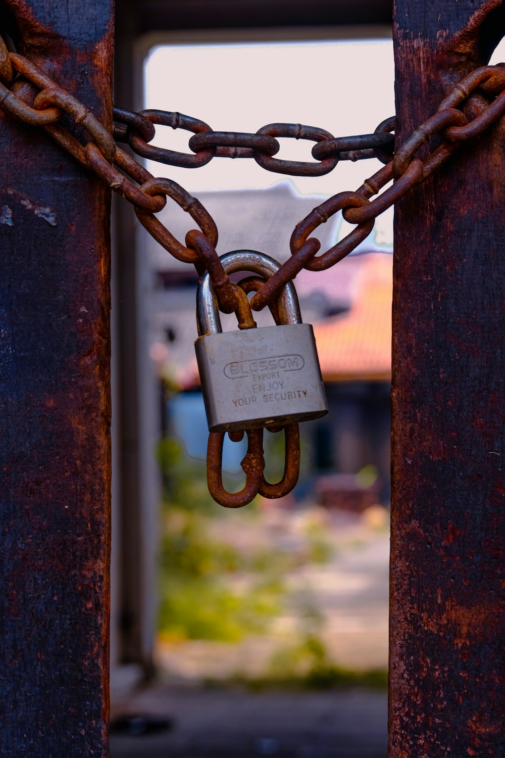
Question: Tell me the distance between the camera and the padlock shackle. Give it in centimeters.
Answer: 56 cm

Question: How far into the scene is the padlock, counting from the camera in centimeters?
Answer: 55 cm

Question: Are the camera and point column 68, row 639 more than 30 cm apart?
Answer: yes

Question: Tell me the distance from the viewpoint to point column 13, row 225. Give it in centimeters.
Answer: 55 cm

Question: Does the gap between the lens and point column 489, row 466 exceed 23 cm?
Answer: yes

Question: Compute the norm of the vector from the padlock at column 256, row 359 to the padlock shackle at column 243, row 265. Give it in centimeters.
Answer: 5 cm

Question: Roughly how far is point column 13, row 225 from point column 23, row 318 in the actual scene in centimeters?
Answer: 4 cm

